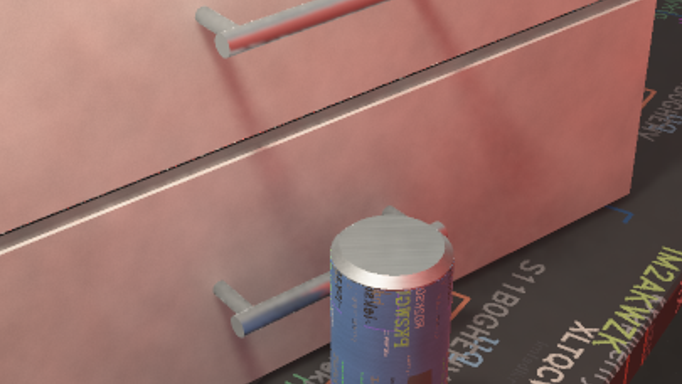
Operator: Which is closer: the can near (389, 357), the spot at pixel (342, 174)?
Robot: the can near (389, 357)
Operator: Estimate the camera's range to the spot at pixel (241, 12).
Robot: 0.552 m
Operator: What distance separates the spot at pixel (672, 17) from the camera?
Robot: 1.045 m
